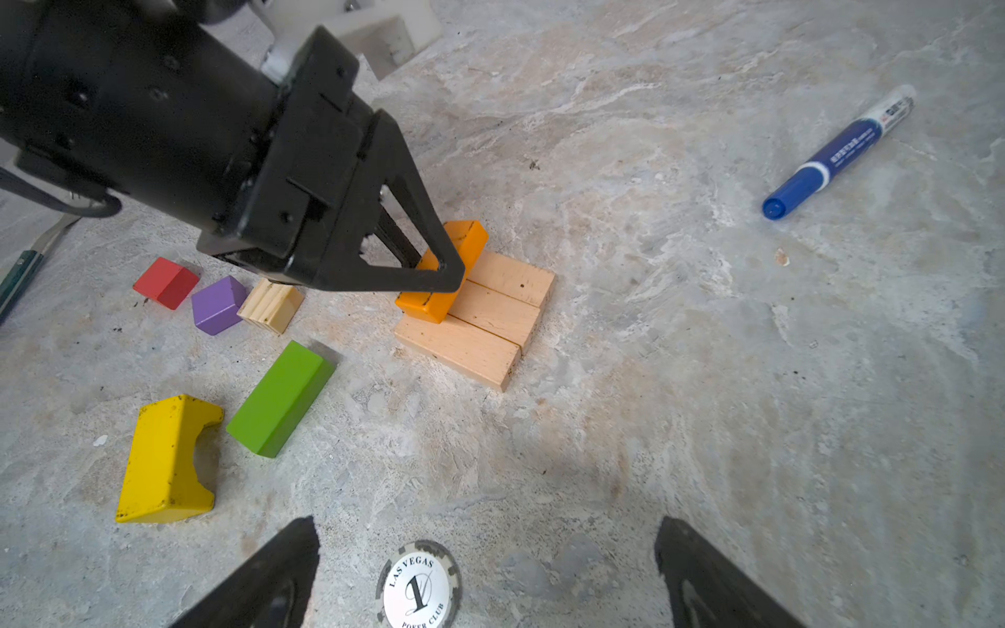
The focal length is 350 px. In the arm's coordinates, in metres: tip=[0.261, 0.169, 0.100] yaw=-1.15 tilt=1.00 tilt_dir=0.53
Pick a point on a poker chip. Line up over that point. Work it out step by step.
Poker chip: pixel (420, 590)
Where the gripper would land: (508, 546)
Offset right in the image: about -0.042 m
Offset up in the image: about -0.016 m
Image right, in the arm's axes = (cos(yaw), sin(yaw)) = (cos(-1.15), sin(-1.15)) = (0.408, -0.913)
Image up, in the arm's axes = (-sin(yaw), cos(yaw)) = (0.913, 0.408)
Move = offset right * image right + offset up * image up = -0.042 * (0.408, -0.913) + (-0.016) * (0.913, 0.408) = (-0.032, 0.032) m
Target = tip + move = (0.261, 0.169) + (-0.032, 0.032) = (0.229, 0.201) m
Distance to move = sqrt((-0.032)^2 + 0.032^2) = 0.045 m
Lined up to begin with (within 0.02 m)? 0.045 >= 0.02, so no
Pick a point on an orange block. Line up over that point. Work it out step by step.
Orange block: pixel (435, 304)
Where the gripper would land: (508, 546)
Offset right in the image: about -0.032 m
Offset up in the image: about 0.106 m
Image right, in the arm's axes = (cos(yaw), sin(yaw)) = (cos(-1.15), sin(-1.15)) = (0.408, -0.913)
Image up, in the arm's axes = (-sin(yaw), cos(yaw)) = (0.913, 0.408)
Move = offset right * image right + offset up * image up = -0.032 * (0.408, -0.913) + 0.106 * (0.913, 0.408) = (0.084, 0.072) m
Target = tip + move = (0.261, 0.169) + (0.084, 0.072) = (0.345, 0.241) m
Distance to move = sqrt(0.084^2 + 0.072^2) = 0.111 m
Lined up to begin with (within 0.02 m)? 0.111 >= 0.02, so no
